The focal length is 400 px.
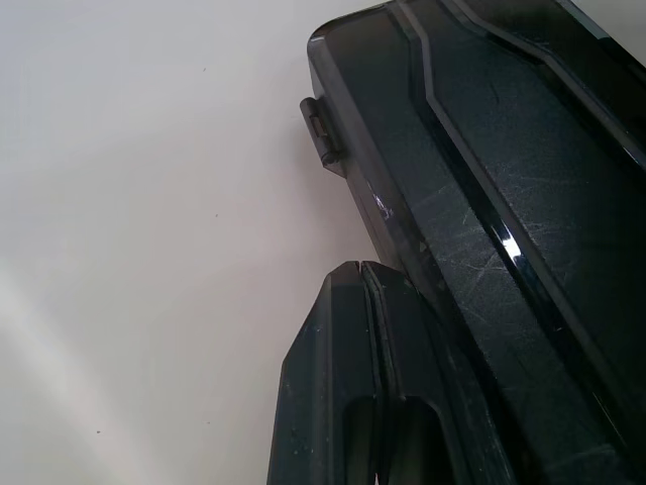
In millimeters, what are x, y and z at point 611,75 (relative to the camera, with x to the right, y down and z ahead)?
(68, -40, 93)

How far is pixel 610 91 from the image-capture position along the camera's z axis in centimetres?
9.1

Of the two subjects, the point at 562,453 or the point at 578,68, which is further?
the point at 578,68

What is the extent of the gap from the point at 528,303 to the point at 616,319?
0.048 feet

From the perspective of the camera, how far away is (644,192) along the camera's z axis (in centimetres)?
8.0

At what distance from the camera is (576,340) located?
69mm

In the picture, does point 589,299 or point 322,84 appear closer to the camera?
point 589,299

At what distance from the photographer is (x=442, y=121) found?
9.5cm

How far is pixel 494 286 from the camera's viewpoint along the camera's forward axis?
0.07 m

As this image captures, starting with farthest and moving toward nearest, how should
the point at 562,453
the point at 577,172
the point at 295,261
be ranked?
the point at 295,261 > the point at 577,172 > the point at 562,453

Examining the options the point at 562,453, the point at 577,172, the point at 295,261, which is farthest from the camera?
the point at 295,261

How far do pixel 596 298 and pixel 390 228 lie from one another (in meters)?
0.04

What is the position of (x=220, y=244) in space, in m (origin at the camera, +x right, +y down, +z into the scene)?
(-0.030, 0.000, 0.118)

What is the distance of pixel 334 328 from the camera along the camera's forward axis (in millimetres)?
68

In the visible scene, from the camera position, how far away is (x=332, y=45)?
11.4cm

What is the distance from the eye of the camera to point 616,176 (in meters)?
0.08

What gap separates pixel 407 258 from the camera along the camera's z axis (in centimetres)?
8.3

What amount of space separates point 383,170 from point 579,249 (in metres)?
0.04

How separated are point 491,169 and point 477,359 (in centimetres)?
4.2

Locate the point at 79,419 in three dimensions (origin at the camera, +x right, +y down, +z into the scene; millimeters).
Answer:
(-63, 45, 101)

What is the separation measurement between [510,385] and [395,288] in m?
0.03

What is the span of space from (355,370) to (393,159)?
0.05 meters

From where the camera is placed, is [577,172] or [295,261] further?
[295,261]
